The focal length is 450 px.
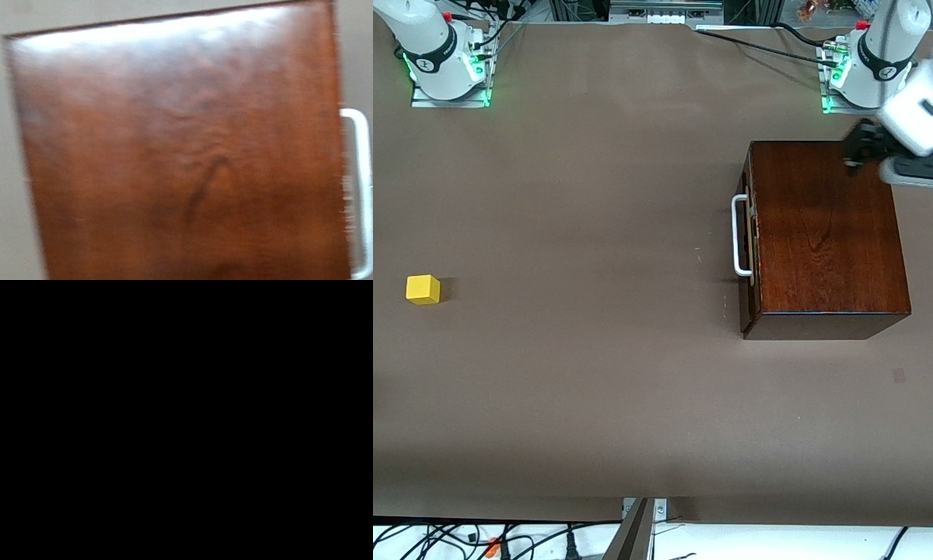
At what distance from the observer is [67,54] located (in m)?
0.348

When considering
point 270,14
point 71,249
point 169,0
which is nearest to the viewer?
point 270,14

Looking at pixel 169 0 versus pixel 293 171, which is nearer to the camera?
pixel 293 171

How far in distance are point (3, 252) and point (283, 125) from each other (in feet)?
1.398

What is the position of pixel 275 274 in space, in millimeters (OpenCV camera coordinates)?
(74, 112, 361)

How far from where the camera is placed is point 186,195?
356 mm

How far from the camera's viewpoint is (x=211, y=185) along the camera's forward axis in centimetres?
35.4

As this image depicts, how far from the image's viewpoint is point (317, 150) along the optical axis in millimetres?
349

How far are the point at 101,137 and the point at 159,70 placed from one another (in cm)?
6.9

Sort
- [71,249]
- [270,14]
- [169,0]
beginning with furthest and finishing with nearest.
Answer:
[169,0] > [71,249] > [270,14]

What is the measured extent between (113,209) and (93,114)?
0.254ft

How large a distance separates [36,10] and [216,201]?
1.154ft

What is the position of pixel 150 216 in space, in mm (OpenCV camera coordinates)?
(-28, 62, 358)

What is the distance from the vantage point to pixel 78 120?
0.352 metres

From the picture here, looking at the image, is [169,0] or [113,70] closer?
[113,70]

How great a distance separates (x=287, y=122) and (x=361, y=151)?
0.837 ft

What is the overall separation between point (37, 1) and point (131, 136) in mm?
292

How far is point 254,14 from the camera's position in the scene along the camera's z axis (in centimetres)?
34.0

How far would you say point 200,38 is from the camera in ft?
1.125

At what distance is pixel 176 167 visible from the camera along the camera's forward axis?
13.91 inches

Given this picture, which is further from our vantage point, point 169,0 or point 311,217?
point 169,0

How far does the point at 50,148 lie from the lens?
35.5cm

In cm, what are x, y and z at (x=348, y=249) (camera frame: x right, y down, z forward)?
(13.3, 9.0, 35.6)
